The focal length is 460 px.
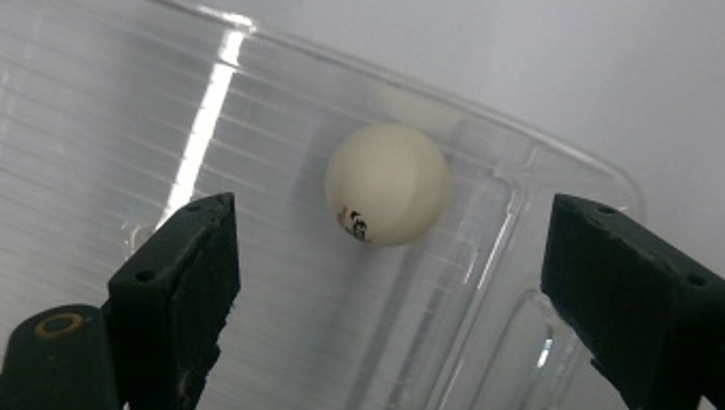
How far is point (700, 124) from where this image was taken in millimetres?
175

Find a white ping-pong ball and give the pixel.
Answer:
(387, 184)

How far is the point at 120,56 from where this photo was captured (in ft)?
0.584

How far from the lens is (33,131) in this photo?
7.20 inches

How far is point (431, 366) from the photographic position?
0.622 feet

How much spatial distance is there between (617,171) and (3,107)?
24.5 centimetres

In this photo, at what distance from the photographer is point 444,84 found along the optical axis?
0.579ft

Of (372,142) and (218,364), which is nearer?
(372,142)

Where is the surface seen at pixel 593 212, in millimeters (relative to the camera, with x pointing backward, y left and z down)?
(-91, -45, 1)

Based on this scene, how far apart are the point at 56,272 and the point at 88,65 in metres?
0.087

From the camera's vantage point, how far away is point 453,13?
0.173 meters

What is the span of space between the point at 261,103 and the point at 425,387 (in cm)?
13.2

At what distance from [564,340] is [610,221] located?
0.387 feet

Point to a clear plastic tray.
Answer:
(60,131)

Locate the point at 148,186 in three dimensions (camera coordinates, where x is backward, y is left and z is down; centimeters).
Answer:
(-18.4, 8.6, -0.7)

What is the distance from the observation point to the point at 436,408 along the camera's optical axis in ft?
0.630

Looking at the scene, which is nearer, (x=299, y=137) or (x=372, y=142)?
(x=372, y=142)

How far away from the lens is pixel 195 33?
0.579 ft
